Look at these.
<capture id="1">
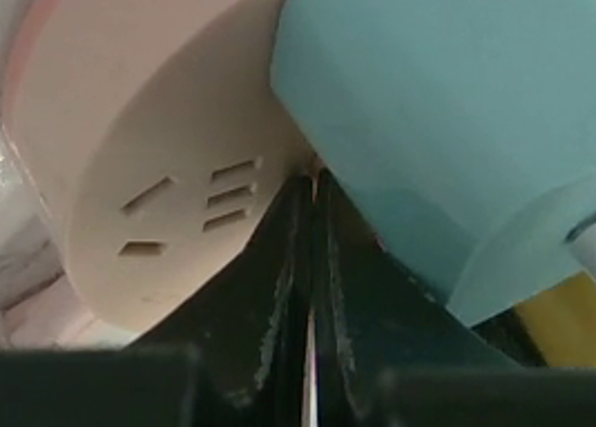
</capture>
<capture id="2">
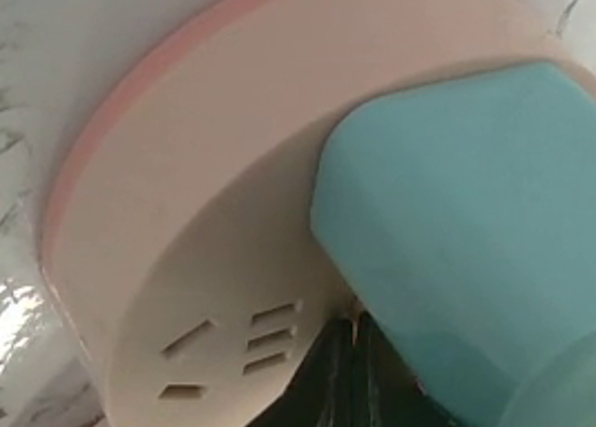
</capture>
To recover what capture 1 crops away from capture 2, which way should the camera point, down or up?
up
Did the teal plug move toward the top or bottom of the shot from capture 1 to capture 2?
bottom
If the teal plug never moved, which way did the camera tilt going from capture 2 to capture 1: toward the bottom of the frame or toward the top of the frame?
toward the bottom of the frame
